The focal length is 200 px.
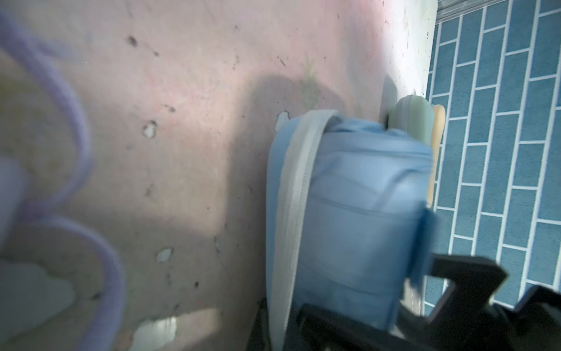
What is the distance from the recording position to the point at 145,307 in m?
0.060

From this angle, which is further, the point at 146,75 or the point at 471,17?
the point at 471,17

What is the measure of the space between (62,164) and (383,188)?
0.324 ft

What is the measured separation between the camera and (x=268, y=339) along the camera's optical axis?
70 mm

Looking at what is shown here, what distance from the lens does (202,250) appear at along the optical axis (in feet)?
0.238

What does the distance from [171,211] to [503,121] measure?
695 mm

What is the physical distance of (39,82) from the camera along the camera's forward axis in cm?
4.1

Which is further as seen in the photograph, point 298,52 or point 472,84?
point 472,84

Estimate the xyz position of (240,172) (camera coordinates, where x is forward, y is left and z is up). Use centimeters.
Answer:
(8.1, 1.4, 0.6)

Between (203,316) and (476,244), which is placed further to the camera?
(476,244)

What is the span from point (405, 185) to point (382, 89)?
178 millimetres

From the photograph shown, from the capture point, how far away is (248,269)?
90 mm

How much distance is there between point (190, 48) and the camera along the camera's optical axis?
6.2cm

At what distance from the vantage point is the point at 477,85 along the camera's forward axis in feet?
1.565

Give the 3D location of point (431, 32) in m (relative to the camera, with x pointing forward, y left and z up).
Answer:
(0.430, -0.343, 0.318)

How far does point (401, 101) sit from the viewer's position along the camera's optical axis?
8.65 inches

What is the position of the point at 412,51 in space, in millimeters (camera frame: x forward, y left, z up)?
(310, -218, 202)

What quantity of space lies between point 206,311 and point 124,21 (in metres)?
0.089

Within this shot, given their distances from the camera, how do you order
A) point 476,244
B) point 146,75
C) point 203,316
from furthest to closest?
1. point 476,244
2. point 203,316
3. point 146,75

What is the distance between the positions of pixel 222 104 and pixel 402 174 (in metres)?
0.075

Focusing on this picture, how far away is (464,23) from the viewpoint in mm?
490

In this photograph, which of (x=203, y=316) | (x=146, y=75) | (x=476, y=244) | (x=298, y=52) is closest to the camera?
(x=146, y=75)

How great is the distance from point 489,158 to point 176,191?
677 mm
